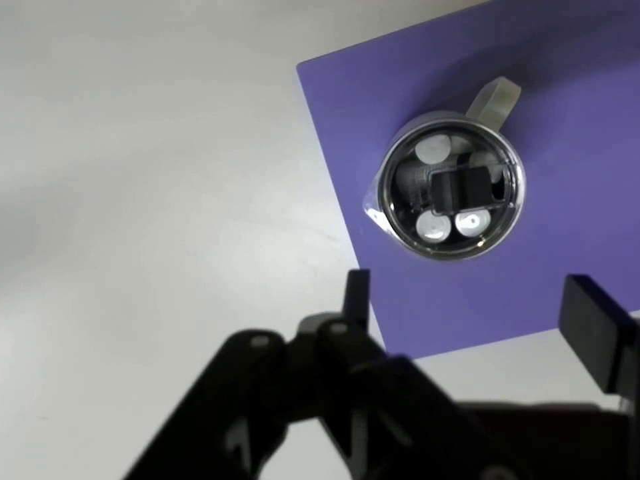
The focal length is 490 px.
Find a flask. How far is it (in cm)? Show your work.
Location: (434, 226)
Edges: (418, 254), (505, 78)
Size in pixels = sqrt((505 - 418)^2 + (254 - 78)^2) = 196 px
Actual size ≈ 12.2 cm
Distance from the camera = focal length * actual size / size in pixels = 490 * 12.2 / 196 = 30.5 cm
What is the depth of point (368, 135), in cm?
37.4
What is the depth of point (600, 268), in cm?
39.8
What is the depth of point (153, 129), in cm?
38.3
